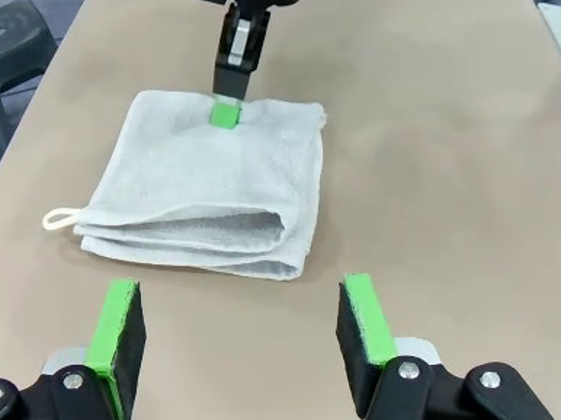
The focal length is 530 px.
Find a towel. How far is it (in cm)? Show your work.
Location: (215, 183)
Edge pixels: (104, 174), (318, 193)
Size in the image = sqrt((318 - 104)^2 + (193 - 174)^2) = 215 px
Real size ≈ 18.6 cm
Depth = focal length * real size / size in the image = 530 * 18.6 / 215 = 45.9 cm
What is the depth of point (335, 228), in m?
0.413
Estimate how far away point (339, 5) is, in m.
0.612
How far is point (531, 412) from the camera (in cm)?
8.0
